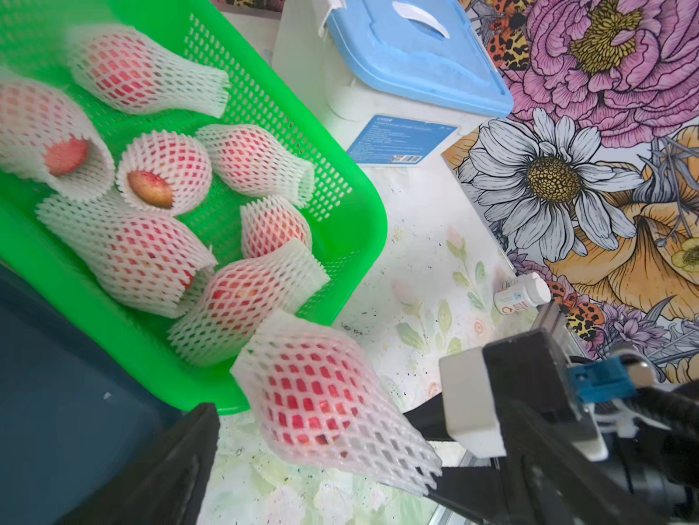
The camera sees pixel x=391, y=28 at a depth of 12.8 in.
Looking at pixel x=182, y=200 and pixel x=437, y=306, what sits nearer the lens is pixel x=182, y=200.
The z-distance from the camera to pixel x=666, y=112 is 17.1 in.
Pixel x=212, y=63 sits 13.1 in from the camera.
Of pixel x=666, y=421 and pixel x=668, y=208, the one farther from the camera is pixel x=668, y=208.
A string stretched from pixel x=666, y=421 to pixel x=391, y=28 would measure 15.0 in.
